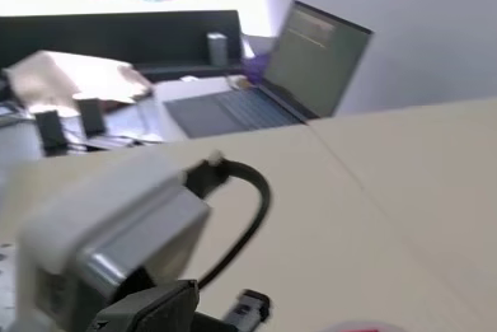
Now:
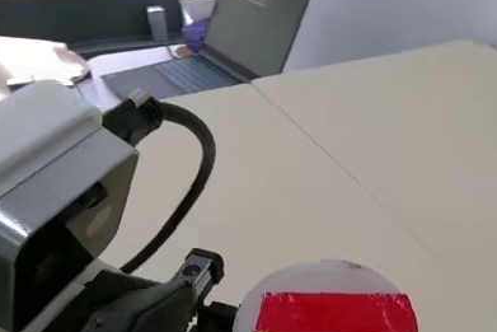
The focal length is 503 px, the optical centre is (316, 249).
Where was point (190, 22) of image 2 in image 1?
[250, 55]
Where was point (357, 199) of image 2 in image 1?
[405, 250]
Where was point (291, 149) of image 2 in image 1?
[344, 194]
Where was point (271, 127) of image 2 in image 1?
[325, 171]
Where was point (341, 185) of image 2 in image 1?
[390, 234]
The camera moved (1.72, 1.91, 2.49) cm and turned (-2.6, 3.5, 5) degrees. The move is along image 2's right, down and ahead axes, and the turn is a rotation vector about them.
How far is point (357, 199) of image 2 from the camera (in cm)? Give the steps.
In image 1: (405, 250)
Lens distortion: small
Corrected for the turn = (405, 250) rotated by (2.6, -3.5, -5) degrees = (372, 221)
Shift in y = 221 - 199 = 22 px
Pixels from centre = 221 - 249 = -28 px
Depth = (focal length * move down - pixels from centre * move ahead) / shift = (503 * 1.91 - (-28) * 2.49) / 22 = (960.73 - (-69.72)) / 22 = 1030.45 / 22 = 46.8 cm
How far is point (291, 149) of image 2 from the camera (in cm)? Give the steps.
In image 1: (344, 194)
Lens distortion: small
Corrected for the turn = (344, 194) rotated by (2.6, -3.5, -5) degrees = (307, 170)
Shift in y = 170 - 149 = 21 px
Pixels from centre = 170 - 249 = -79 px
Depth = (focal length * move down - pixels from centre * move ahead) / shift = (503 * 1.91 - (-79) * 2.49) / 21 = (960.73 - (-196.71)) / 21 = 1157.44 / 21 = 55.1 cm
